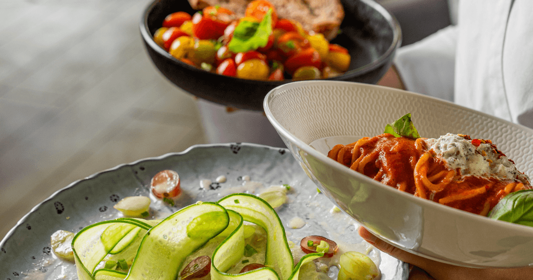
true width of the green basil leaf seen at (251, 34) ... 0.026 metres
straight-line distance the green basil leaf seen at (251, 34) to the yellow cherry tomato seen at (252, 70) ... 0.036 metres
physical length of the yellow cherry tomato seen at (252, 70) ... 0.026 metres
